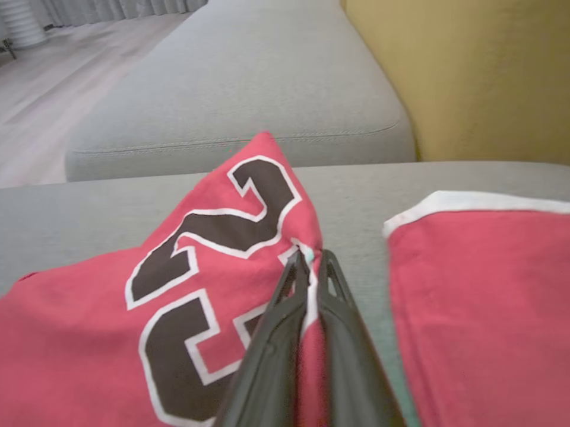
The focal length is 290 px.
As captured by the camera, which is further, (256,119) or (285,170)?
(256,119)

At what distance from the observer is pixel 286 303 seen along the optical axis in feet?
0.26

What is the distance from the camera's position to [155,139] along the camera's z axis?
0.44 metres

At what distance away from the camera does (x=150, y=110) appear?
1.550 ft

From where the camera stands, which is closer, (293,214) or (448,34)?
(293,214)

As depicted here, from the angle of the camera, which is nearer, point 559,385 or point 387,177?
point 559,385

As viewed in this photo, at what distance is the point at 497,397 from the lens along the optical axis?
0.354 feet

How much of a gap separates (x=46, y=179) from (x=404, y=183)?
1217 mm

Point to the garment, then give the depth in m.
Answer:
(206, 249), 0.114 m

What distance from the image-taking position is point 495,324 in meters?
0.12

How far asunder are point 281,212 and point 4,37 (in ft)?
10.74

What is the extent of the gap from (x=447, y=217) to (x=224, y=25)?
845 mm

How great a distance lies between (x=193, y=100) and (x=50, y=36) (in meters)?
3.44

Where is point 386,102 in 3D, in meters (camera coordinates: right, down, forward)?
(0.158, -0.174, 0.460)

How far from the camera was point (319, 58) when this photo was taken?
22.29 inches

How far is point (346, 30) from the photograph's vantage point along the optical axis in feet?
2.43

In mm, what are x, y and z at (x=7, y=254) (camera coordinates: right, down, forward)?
(-211, 31, 230)

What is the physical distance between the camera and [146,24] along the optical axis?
282.5 centimetres
